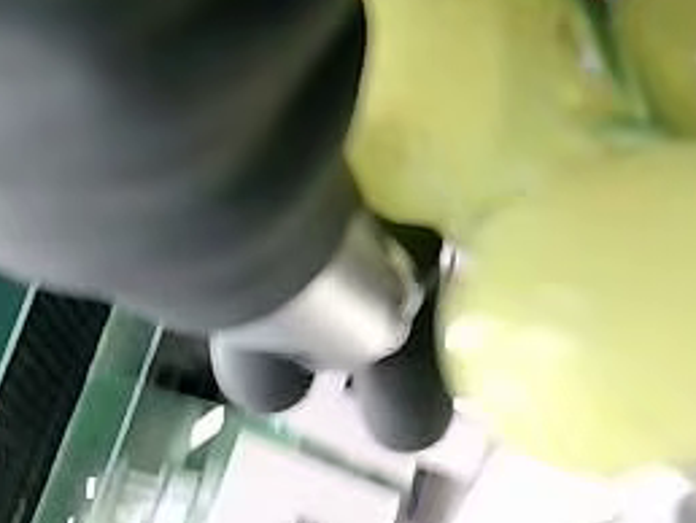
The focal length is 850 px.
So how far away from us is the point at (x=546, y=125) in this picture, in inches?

3.7

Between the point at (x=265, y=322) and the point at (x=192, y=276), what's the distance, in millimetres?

30

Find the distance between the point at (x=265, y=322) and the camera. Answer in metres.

0.100

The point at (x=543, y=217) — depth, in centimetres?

8.6

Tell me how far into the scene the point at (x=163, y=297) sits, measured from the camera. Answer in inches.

2.9

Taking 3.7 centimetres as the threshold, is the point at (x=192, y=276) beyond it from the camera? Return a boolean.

true

